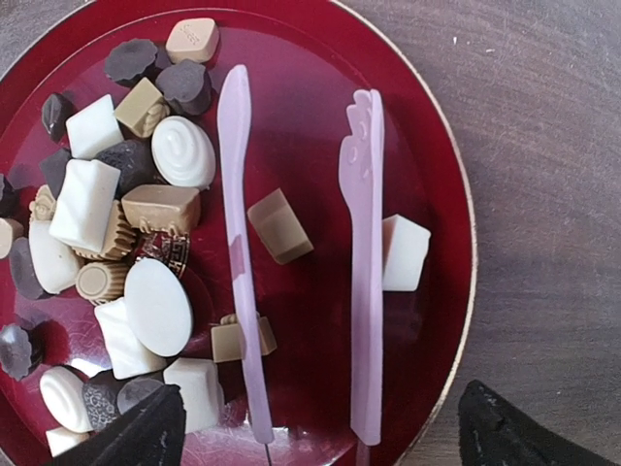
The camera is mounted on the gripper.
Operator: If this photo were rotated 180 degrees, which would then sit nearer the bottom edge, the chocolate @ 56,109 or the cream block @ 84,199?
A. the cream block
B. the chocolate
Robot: B.
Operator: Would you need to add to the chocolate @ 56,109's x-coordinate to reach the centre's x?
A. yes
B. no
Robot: A.
